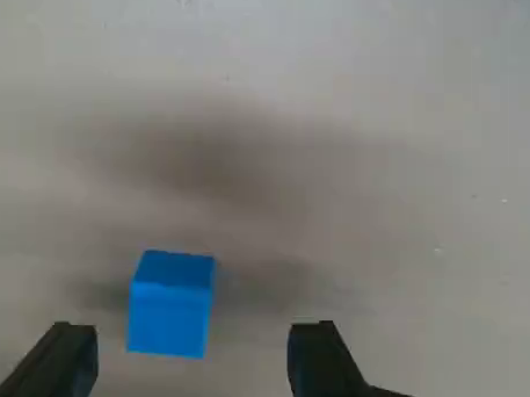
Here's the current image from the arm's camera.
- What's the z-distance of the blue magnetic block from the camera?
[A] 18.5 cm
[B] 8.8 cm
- [A]
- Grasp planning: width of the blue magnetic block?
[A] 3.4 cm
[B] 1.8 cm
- [A]
